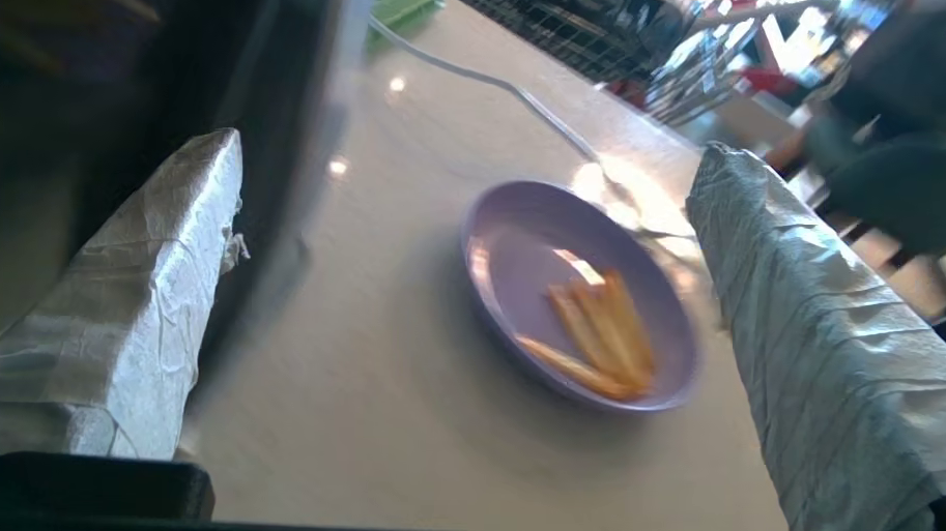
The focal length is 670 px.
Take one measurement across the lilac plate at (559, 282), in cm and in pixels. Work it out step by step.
Physical size ~ 19.1 cm
Edges: (477, 200), (680, 403)
Apparent size = sqrt((680 - 477)**2 + (403 - 200)**2) = 287 px
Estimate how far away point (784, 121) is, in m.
2.286
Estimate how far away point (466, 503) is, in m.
0.341
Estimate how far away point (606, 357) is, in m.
0.458
